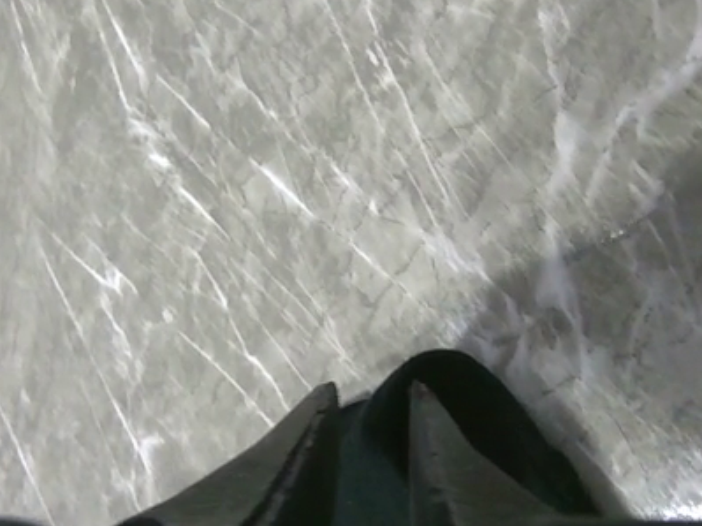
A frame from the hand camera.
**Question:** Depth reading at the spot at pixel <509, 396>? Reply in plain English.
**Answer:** 0.160 m, roughly.

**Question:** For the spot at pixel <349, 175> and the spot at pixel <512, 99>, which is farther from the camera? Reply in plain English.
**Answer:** The spot at pixel <349, 175> is more distant.

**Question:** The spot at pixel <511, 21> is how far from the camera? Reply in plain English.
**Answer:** Roughly 0.141 m from the viewpoint.

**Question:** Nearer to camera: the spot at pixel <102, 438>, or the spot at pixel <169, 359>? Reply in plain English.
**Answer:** The spot at pixel <169, 359>, I think.

